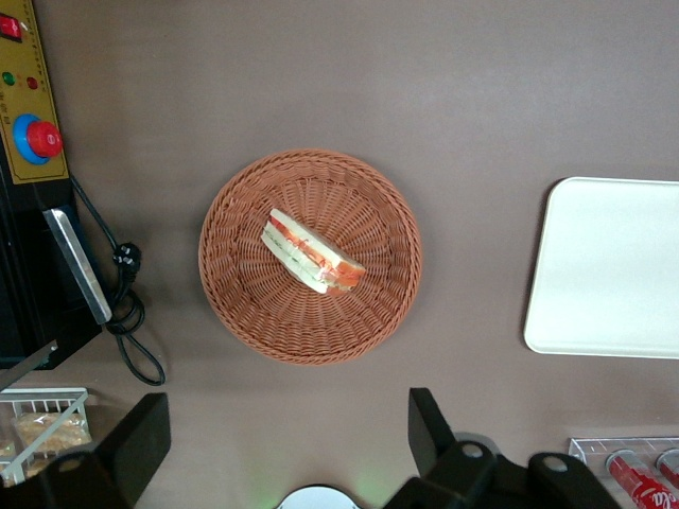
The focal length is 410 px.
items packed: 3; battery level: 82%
What's the z-distance of the red button seen at [32, 127] from the camera? Use a full sentence.

The depth of the red button seen at [32, 127] is 46 cm.

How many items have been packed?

3 items

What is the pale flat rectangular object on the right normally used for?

It looks like a tray, which is normally used for carrying or serving food and other items.

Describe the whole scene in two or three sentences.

A round wicker basket holding a wrapped sandwich sits in the middle of a plain greyish surface, with a pale rectangular tray to its right. On the left are a black machine with a yellow control panel, a coiled black cable and a white rack holding packaged items. Red cans lie in a clear container at the bottom right, and dark gripper parts show along the bottom edge.

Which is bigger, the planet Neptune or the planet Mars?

Neptune is bigger

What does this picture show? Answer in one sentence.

It shows a top-down view of a tabletop with food items, containers and a black machine, seen from above a gripper.

